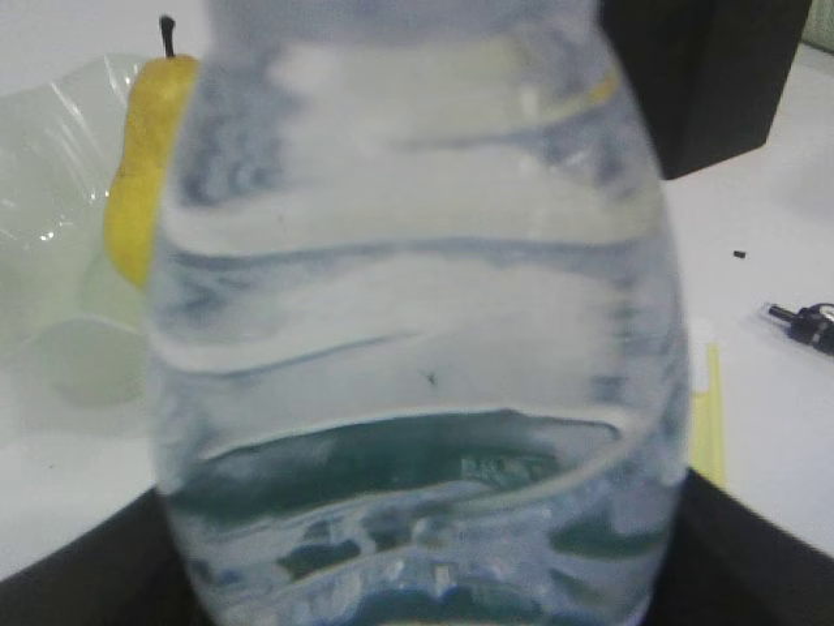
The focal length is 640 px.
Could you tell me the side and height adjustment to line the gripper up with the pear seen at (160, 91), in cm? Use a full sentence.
For the TCP to aim directly at the pear seen at (160, 91), the required in-plane correction is 8.8 cm to the left and 5.8 cm up.

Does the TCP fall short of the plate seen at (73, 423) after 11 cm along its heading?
No.

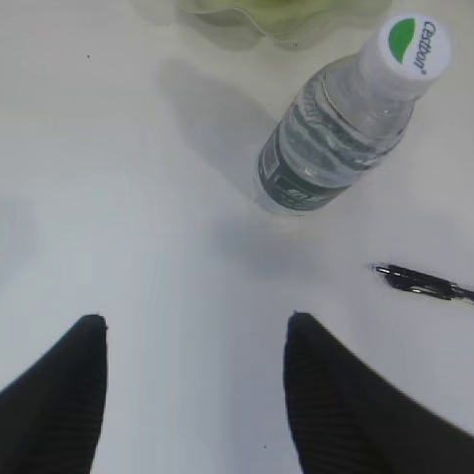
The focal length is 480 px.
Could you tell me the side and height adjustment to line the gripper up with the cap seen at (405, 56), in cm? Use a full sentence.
For the TCP to aim directly at the cap seen at (405, 56), the required in-plane correction is 8.2 cm to the right and 6.4 cm up.

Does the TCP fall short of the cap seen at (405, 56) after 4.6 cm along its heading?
Yes.

